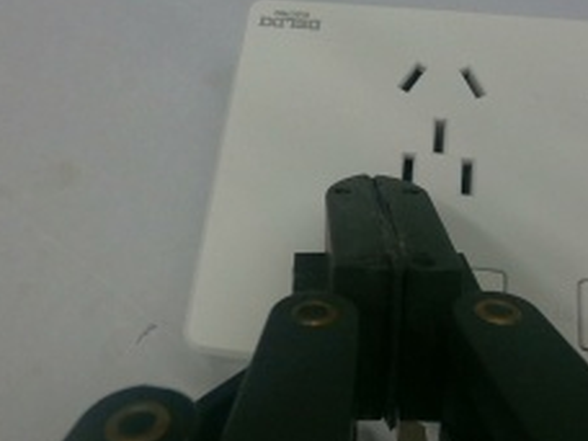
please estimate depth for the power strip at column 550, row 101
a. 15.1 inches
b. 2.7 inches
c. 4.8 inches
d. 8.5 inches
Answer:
c. 4.8 inches
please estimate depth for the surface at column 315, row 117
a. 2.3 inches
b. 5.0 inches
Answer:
b. 5.0 inches
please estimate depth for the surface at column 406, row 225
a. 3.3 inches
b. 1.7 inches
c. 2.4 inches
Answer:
a. 3.3 inches
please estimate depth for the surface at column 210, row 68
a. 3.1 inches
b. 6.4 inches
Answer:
b. 6.4 inches
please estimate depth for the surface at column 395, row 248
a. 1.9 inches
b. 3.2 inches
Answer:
b. 3.2 inches
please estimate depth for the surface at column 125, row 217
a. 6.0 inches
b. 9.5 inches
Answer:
a. 6.0 inches
